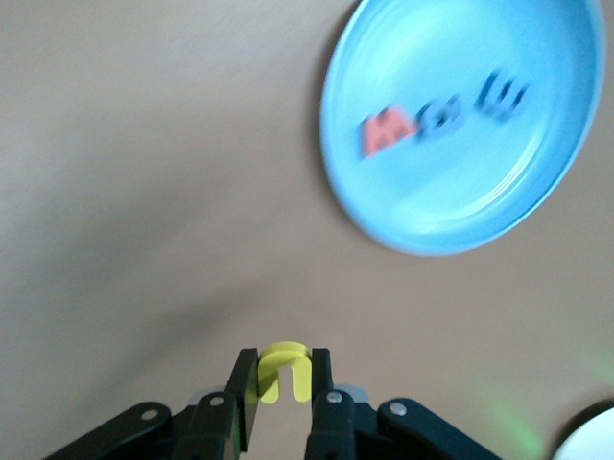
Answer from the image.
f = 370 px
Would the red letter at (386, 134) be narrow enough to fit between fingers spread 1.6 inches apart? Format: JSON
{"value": true}

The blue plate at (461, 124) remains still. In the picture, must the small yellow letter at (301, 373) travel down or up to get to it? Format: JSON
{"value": "up"}

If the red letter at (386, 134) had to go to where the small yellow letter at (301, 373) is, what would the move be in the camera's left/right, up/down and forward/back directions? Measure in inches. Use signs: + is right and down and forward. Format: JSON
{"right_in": -2, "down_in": 5, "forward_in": -4}

